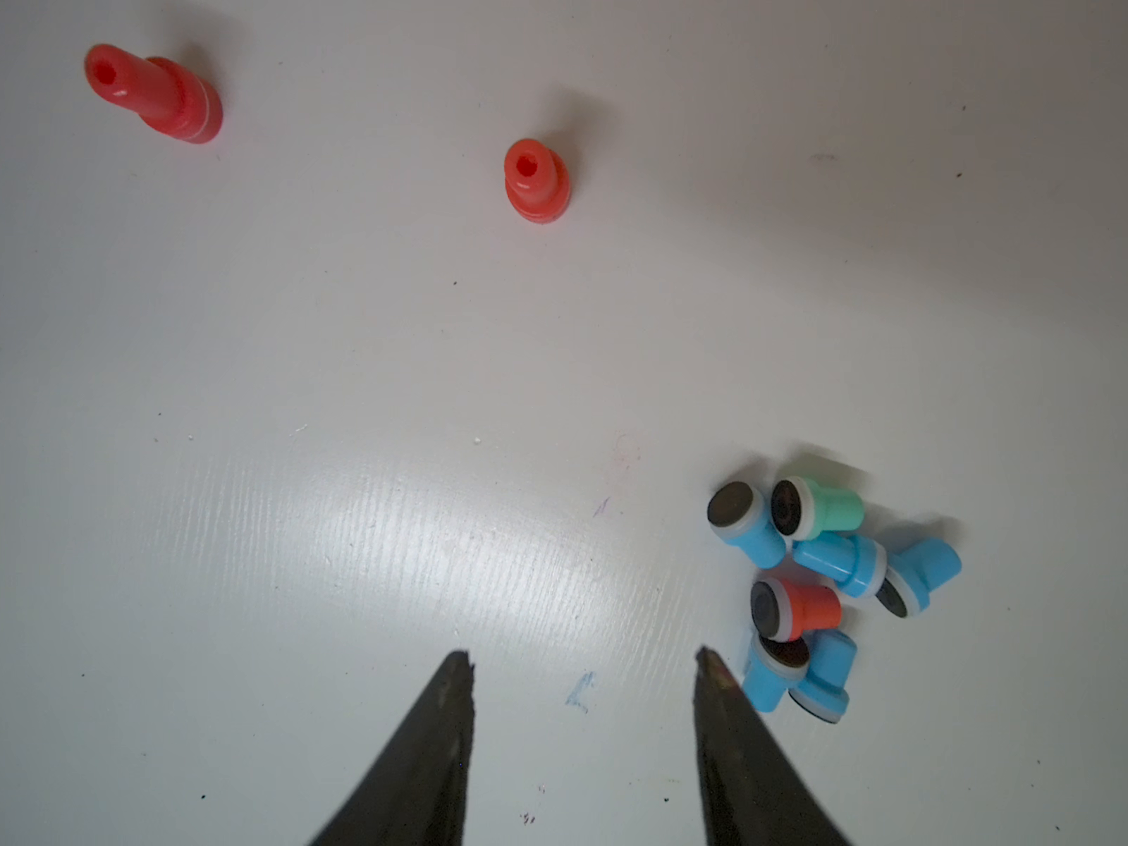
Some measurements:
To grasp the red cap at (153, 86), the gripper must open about 2.5 centimeters.
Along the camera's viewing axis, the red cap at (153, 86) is 17.7 centimeters out.
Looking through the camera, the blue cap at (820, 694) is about 22.1 centimeters away.
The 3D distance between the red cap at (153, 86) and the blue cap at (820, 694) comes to 36.3 centimeters.
